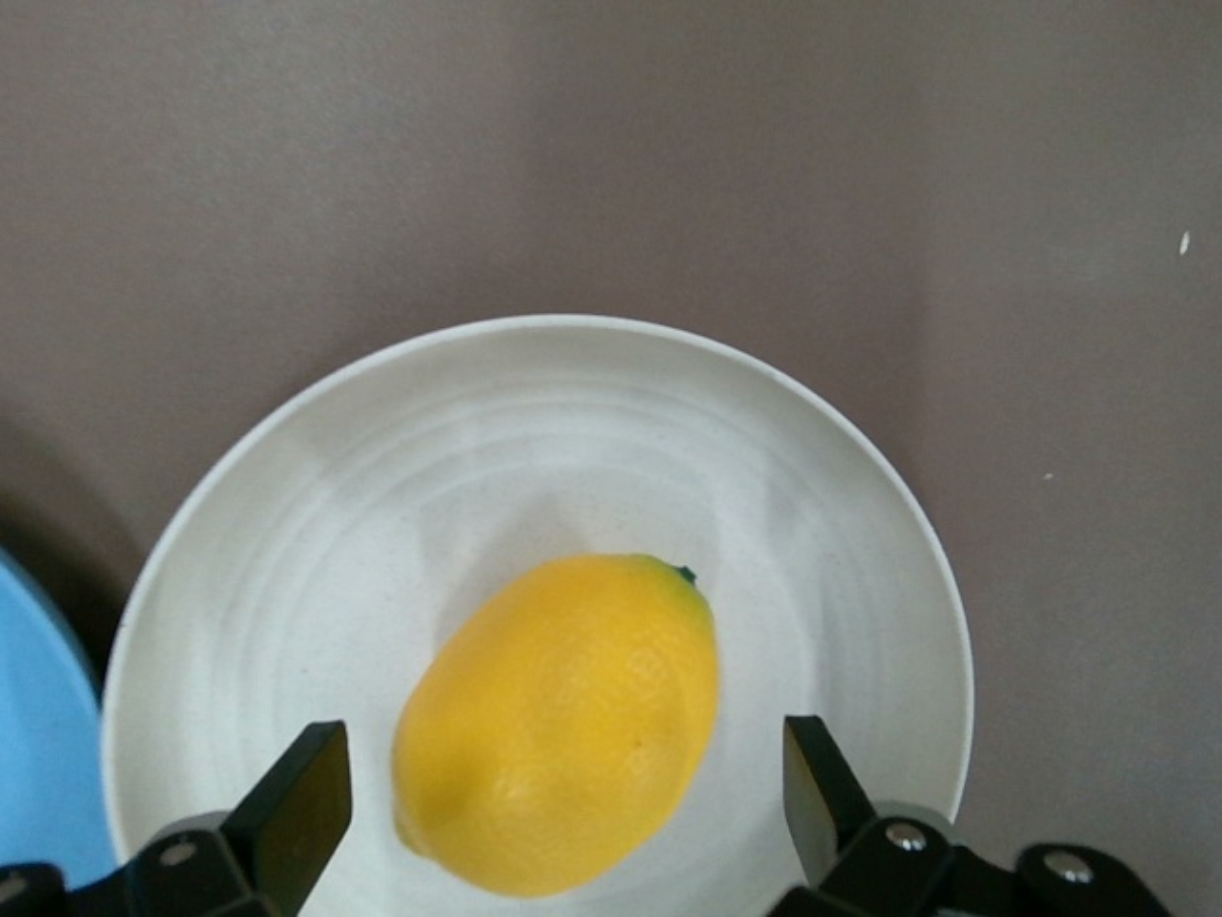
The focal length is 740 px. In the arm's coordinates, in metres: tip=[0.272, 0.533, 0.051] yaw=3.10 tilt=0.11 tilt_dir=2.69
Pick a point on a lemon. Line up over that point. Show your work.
Lemon: at (554, 734)
Spot straight below the gripper: (567, 730)
Gap right in the picture ≈ -0.003 m
Gap up in the picture ≈ 0.006 m
Picture right, in the arm's axes = (cos(yaw), sin(yaw)) = (cos(3.10), sin(3.10)) = (-0.999, 0.042)
Picture up, in the arm's axes = (-sin(yaw), cos(yaw)) = (-0.042, -0.999)
Move = gap right × picture right + gap up × picture up = -0.003 × (-0.999, 0.042) + 0.006 × (-0.042, -0.999) = (0.003, -0.006) m
Target = tip + move = (0.272, 0.533) + (0.003, -0.006) = (0.275, 0.527) m
Length of the move = √(0.003² + (-0.006)²) = 0.007 m
Lined up before the move (within 0.02 m)? 0.007 < 0.02, so yes
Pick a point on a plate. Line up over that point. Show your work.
Plate: at (482, 449)
Spot straight below the gripper: (567, 730)
Gap right in the picture ≈ -0.018 m
Gap up in the picture ≈ 0.058 m
Picture right, in the arm's axes = (cos(yaw), sin(yaw)) = (cos(3.10), sin(3.10)) = (-0.999, 0.042)
Picture up, in the arm's axes = (-sin(yaw), cos(yaw)) = (-0.042, -0.999)
Move = gap right × picture right + gap up × picture up = -0.018 × (-0.999, 0.042) + 0.058 × (-0.042, -0.999) = (0.016, -0.059) m
Target = tip + move = (0.272, 0.533) + (0.016, -0.059) = (0.288, 0.474) m
Length of the move = √(0.016² + (-0.059)²) = 0.061 m
Lined up before the move (within 0.02 m)? 0.061 ≥ 0.02, so no
